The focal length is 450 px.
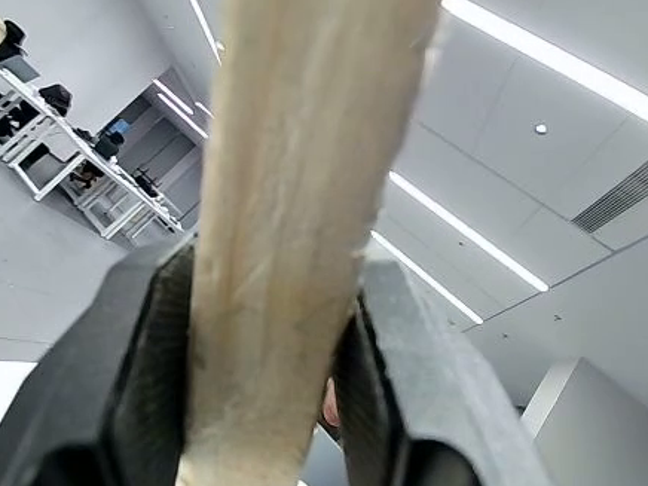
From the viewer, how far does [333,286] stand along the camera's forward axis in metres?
0.062

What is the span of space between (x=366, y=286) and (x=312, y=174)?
0.021 metres

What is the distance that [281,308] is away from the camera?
2.45 inches

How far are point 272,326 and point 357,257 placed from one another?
0.015m

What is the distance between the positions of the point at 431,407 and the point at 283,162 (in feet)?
0.115

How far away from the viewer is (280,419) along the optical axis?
0.236 feet

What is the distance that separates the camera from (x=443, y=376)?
5.9 centimetres

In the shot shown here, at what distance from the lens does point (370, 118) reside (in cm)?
5.4

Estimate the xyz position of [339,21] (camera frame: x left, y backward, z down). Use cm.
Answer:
(-0.2, -5.0, -2.5)

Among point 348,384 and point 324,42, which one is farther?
point 348,384

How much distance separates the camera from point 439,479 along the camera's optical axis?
0.185ft

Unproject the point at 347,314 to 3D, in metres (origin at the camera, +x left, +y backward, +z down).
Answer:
(-0.003, -0.066, 0.010)

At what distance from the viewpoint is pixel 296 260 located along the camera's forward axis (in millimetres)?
60

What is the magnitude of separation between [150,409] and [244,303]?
2.0 centimetres

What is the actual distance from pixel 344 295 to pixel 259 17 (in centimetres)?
3.7

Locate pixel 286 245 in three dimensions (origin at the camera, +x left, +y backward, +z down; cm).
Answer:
(0.5, -5.9, 0.0)

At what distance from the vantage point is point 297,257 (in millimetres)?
59

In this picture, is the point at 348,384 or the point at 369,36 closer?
the point at 369,36

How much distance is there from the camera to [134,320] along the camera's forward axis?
0.197 feet
